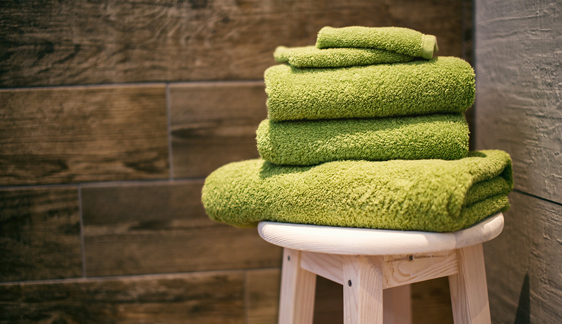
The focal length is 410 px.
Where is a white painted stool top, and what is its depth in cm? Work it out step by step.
Position in the image: (375, 237)
Edge pixels: (263, 237), (500, 232)
Span in the image = sqrt((500 - 263)**2 + (237 - 232)**2) = 237 px
Actual span ~ 29.5 cm
Distance = focal length * actual span / span in the image = 410 * 29.5 / 237 = 51.0 cm
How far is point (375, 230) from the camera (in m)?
0.52
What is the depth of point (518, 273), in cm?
73.3
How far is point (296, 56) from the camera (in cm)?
59.8
